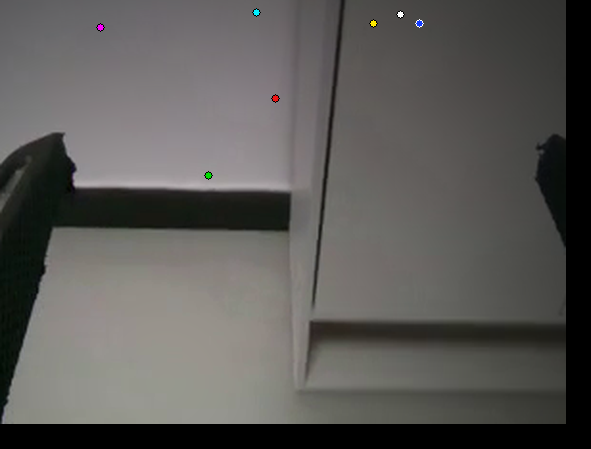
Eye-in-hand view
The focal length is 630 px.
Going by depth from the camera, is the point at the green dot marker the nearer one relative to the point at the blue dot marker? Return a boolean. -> False
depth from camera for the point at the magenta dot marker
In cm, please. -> 54.8 cm
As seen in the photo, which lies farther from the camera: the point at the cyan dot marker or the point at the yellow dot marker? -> The point at the cyan dot marker
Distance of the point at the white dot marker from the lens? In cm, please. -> 32.6 cm
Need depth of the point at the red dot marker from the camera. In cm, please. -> 60.5 cm
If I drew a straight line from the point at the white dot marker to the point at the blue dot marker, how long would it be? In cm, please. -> 1.2 cm
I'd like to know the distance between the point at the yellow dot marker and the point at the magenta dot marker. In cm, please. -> 31.4 cm
